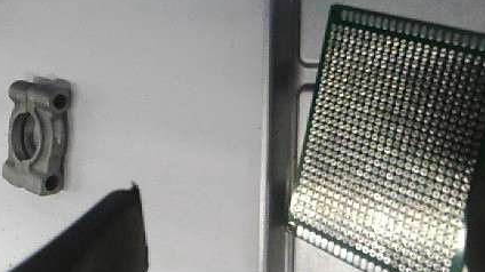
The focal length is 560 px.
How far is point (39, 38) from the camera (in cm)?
29.6
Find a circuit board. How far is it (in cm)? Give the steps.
Position in the image: (410, 90)
Edges: (305, 136), (476, 175)
Size in pixels = √((476 − 305)² + (175 − 136)²) = 175 px
True size ≈ 5.7 cm
Distance from the camera = focal length × true size / size in pixels = 560 × 5.7 / 175 = 18.2 cm
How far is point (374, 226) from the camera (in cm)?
17.6
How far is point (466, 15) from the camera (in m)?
0.16
